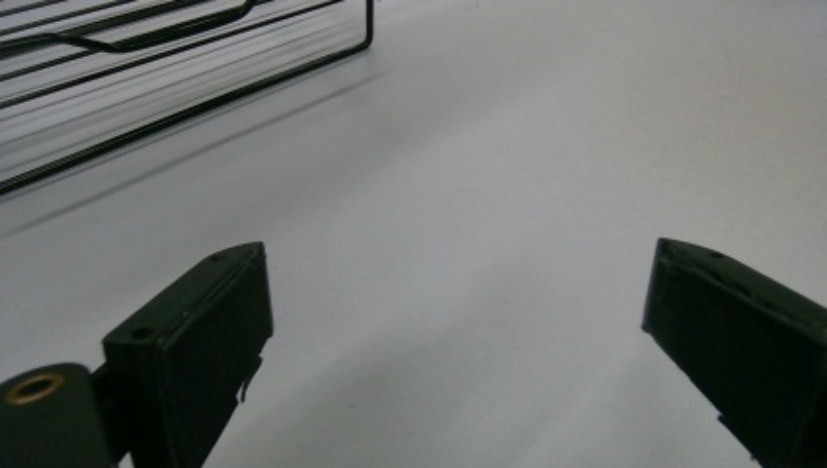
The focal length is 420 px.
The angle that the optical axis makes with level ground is 54 deg.
